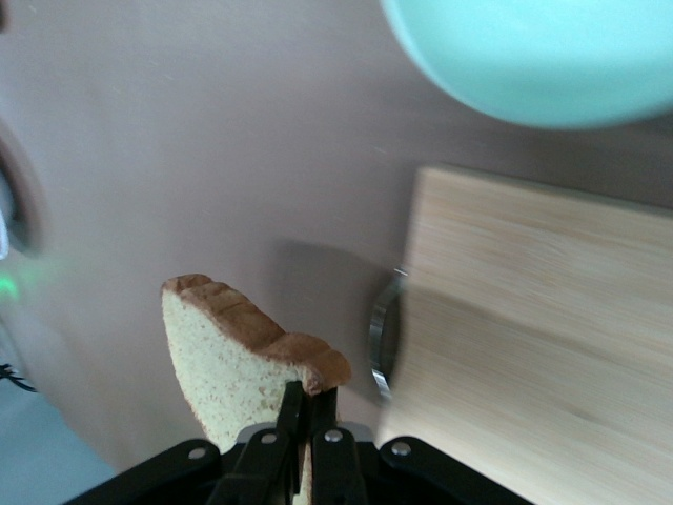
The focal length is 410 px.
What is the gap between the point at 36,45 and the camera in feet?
1.346

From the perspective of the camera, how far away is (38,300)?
2.321ft

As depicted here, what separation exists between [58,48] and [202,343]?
14.60 inches

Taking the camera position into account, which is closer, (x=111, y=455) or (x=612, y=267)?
(x=612, y=267)

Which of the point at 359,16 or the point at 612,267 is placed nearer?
the point at 612,267

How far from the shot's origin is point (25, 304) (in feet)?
2.488

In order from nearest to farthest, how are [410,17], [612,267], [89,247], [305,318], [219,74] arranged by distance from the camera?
[410,17] → [612,267] → [219,74] → [305,318] → [89,247]

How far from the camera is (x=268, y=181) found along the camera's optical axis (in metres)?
0.293

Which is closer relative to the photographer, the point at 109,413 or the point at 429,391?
the point at 429,391

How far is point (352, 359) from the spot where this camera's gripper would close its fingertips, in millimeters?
146

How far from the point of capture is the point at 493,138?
0.649 feet

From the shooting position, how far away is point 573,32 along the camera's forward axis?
0.505 feet

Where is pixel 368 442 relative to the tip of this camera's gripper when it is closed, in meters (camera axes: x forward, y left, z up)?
(-0.041, -0.020, 0.003)

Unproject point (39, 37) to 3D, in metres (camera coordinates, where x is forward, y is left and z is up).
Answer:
(0.401, 0.297, 0.215)

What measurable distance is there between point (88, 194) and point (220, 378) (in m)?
0.373

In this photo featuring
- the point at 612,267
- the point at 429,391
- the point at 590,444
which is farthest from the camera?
the point at 429,391

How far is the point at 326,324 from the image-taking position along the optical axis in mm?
310

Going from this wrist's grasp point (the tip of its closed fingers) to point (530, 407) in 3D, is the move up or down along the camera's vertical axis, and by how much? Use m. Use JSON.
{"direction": "down", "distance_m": 0.025}

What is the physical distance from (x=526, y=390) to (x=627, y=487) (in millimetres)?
66

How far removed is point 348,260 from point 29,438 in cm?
104.4

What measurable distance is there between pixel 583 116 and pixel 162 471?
16.4cm

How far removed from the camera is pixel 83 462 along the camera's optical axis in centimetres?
88.6

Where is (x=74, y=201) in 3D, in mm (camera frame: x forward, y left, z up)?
(485, 318, 63)

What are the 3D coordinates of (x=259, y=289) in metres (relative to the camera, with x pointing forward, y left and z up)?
(0.342, 0.067, -0.030)

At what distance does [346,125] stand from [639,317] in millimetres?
177

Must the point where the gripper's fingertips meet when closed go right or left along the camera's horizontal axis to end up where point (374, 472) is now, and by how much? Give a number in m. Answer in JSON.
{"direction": "right", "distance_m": 0.020}

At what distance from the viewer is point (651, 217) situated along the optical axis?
0.165 m
